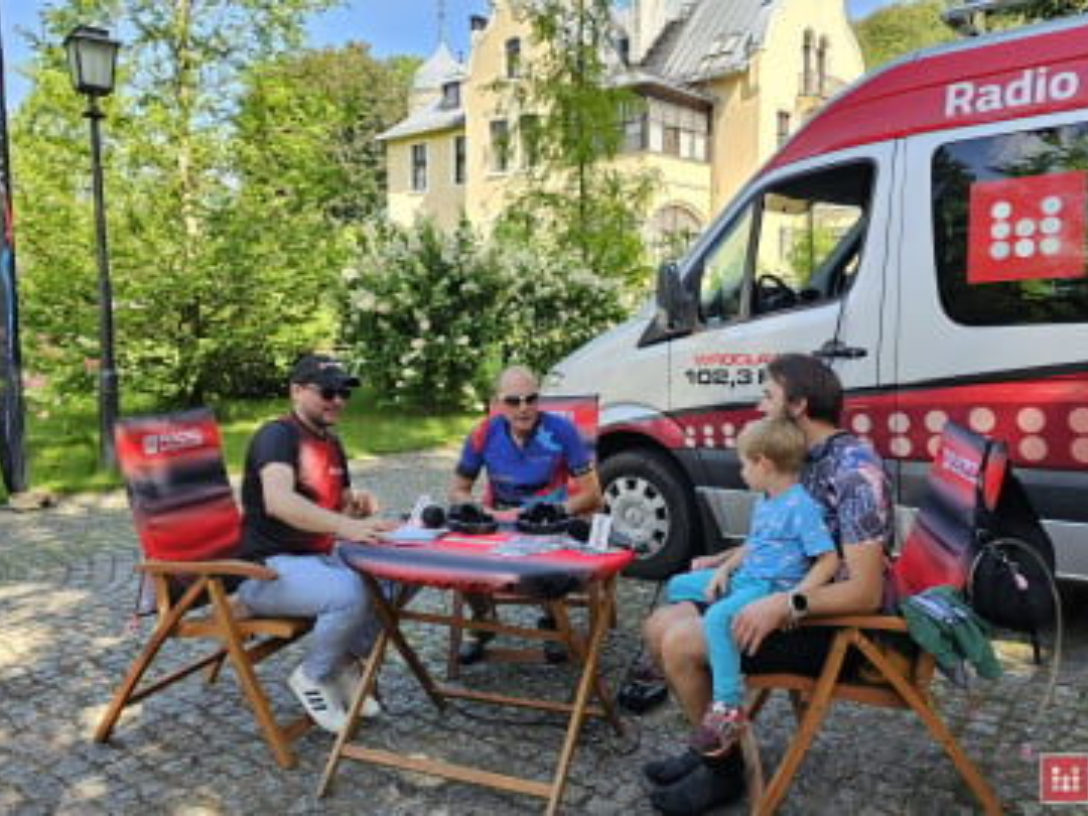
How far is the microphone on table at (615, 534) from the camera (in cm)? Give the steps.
Opposite edges: (567, 533), (650, 547)
Real size ≈ 30.5 cm
Size in the image = √((650 - 567)² + (547 - 533)²) = 84 px
Focal length ≈ 970 px
Depth = focal length × real size / size in the image = 970 × 30.5 / 84 = 352.2 cm
